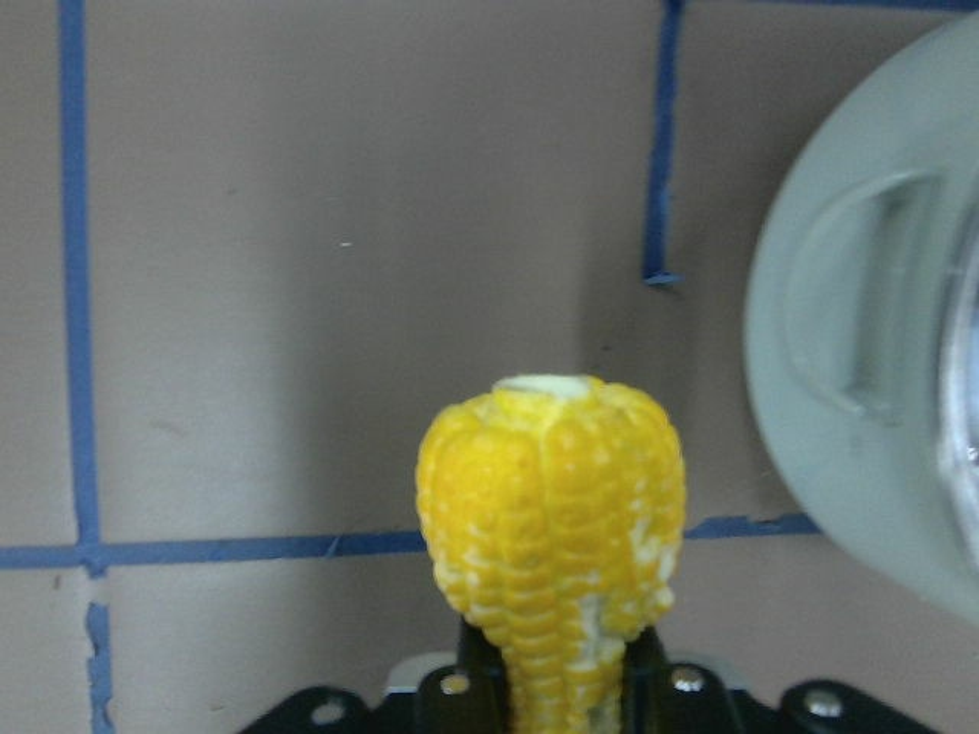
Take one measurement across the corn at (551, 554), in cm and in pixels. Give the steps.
Real size ≈ 4.9 cm
Edges: (430, 554), (676, 554)
Size in pixels = 676 − 430 = 246 px
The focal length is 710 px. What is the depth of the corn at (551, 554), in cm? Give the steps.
Depth = focal length × real size / size in pixels = 710 × 4.9 / 246 = 14.1 cm
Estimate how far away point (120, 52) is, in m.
0.288
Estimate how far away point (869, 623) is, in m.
0.354
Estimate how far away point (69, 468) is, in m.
0.307
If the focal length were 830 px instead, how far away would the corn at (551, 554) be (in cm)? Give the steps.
Depth = focal length × real size / size in pixels = 830 × 4.9 / 246 = 16.5 cm
